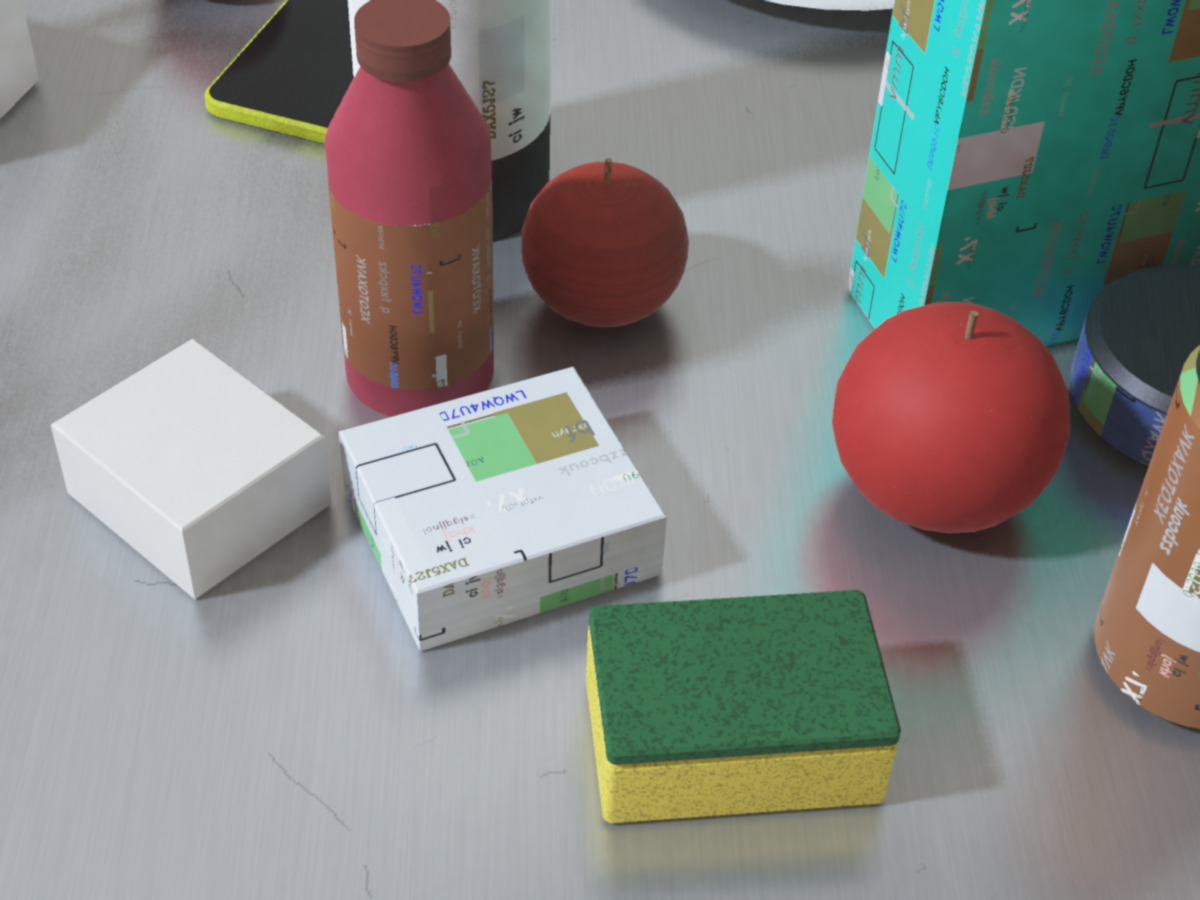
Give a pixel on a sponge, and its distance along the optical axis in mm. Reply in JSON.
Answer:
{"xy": [738, 706], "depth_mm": 541}

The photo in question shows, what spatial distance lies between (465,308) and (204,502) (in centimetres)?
11.4

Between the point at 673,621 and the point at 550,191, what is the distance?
0.632 feet

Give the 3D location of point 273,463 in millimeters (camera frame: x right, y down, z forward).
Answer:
(-106, 4, 606)

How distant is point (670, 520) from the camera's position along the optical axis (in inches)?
25.22

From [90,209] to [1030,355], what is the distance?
14.85 inches

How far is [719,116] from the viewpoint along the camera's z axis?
80.6 cm

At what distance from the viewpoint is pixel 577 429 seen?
2.060ft

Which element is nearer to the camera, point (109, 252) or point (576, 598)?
point (576, 598)

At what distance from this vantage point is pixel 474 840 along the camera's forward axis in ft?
1.803

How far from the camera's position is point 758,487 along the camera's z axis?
2.142ft

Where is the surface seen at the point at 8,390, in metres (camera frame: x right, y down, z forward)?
(-0.213, -0.021, 0.675)

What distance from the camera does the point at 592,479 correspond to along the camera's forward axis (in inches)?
24.09

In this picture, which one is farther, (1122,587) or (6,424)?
(6,424)

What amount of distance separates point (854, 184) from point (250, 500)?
0.304m

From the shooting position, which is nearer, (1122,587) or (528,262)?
(1122,587)

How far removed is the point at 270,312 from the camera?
2.326 feet

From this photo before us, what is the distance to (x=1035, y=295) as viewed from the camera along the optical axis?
68.5 centimetres
